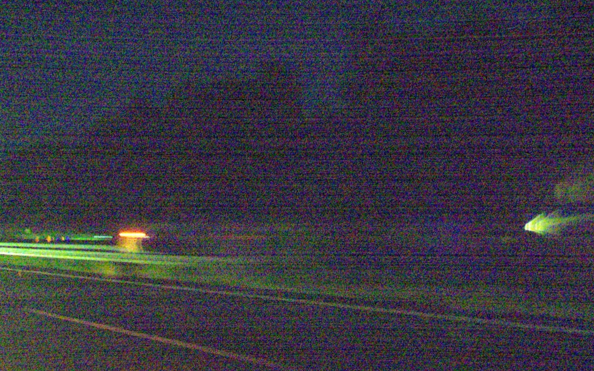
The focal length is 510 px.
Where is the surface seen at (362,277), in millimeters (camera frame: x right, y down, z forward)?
(1424, 1952, 11093)

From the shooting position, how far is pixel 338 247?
13299 mm

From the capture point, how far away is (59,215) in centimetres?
7153

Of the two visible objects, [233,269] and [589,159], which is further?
[589,159]

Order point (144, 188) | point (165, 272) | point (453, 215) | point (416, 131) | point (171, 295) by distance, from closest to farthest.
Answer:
point (171, 295)
point (165, 272)
point (453, 215)
point (416, 131)
point (144, 188)

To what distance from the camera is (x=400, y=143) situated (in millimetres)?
41763

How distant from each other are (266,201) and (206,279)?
30772 mm

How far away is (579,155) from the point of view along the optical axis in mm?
30316

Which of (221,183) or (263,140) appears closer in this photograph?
(263,140)

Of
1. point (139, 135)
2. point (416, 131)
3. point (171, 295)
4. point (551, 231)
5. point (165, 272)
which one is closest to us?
point (171, 295)

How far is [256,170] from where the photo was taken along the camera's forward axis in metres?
48.5

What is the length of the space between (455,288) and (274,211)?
114 feet

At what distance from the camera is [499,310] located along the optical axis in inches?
360

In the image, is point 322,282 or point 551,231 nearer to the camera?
point 322,282

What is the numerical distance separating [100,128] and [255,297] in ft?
192

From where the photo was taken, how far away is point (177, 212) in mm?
53422

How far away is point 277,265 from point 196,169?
1729 inches

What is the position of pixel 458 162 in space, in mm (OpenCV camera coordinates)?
(10611, -1431, 34215)

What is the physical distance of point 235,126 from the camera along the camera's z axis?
164 feet

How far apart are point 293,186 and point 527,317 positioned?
34303 millimetres

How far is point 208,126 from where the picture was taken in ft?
161

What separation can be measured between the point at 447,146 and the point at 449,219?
16.5ft

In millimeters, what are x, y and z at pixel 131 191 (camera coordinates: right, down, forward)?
(-20588, 797, 62751)
